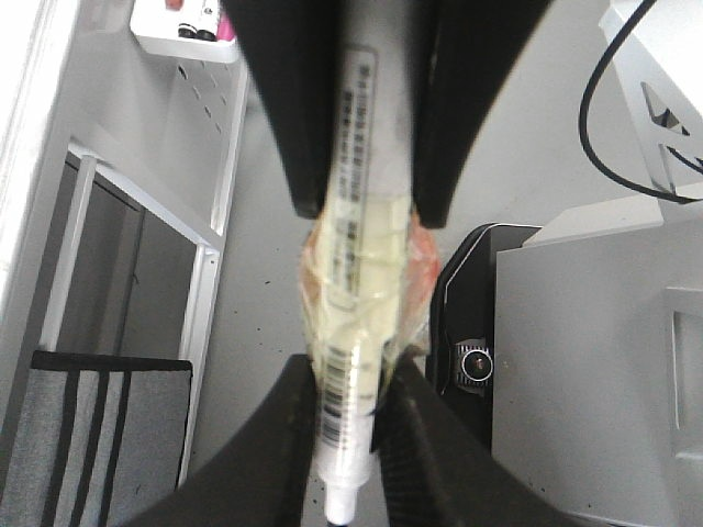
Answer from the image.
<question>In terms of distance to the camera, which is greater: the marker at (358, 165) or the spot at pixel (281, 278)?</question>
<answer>the spot at pixel (281, 278)</answer>
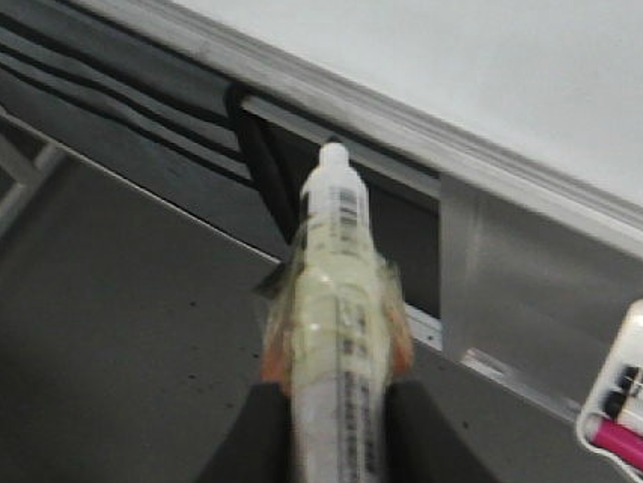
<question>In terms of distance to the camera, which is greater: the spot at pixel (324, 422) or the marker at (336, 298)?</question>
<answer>the marker at (336, 298)</answer>
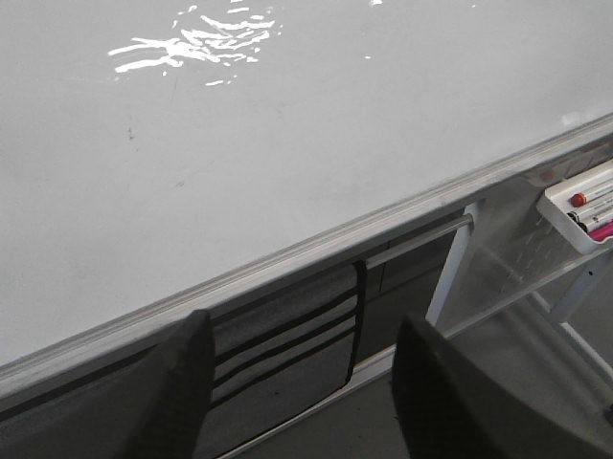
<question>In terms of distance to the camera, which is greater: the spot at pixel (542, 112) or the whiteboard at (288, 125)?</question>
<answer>the spot at pixel (542, 112)</answer>
